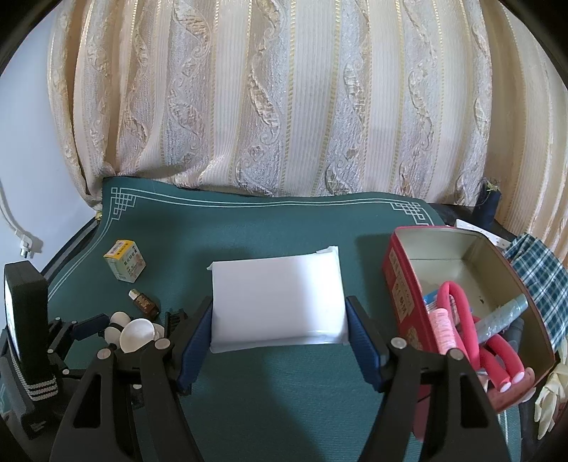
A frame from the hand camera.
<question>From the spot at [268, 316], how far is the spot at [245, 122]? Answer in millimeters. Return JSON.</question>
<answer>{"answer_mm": 344}</answer>
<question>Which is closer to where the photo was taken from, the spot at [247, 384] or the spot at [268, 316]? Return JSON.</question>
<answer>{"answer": "spot at [268, 316]"}</answer>
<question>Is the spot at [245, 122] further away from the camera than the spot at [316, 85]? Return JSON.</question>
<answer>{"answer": true}</answer>
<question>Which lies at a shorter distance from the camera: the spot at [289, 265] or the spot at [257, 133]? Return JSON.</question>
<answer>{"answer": "spot at [289, 265]"}</answer>
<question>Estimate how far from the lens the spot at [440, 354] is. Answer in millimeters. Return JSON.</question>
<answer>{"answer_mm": 63}</answer>
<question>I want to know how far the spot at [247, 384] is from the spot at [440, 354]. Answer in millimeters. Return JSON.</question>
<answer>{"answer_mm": 164}</answer>
